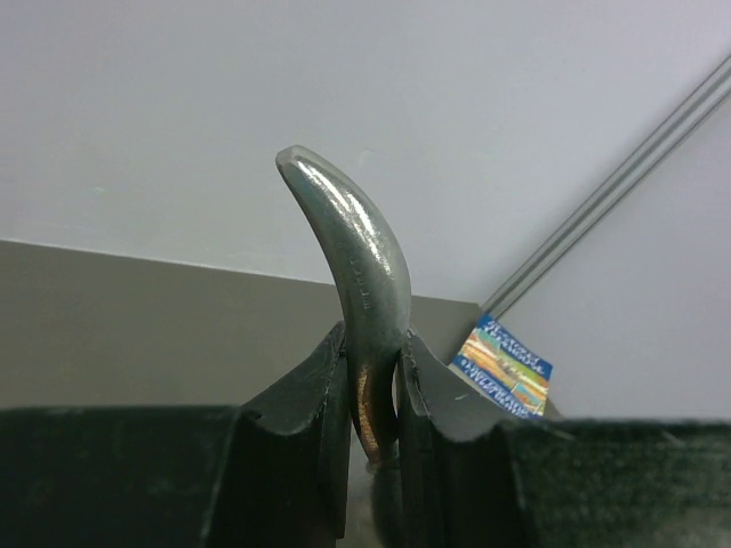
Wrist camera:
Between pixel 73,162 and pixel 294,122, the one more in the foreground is pixel 73,162.
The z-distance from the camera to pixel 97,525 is 0.029 meters.
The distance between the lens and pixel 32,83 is 0.278 meters.
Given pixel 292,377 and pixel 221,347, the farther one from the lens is pixel 221,347.
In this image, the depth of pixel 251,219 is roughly 0.434 meters.
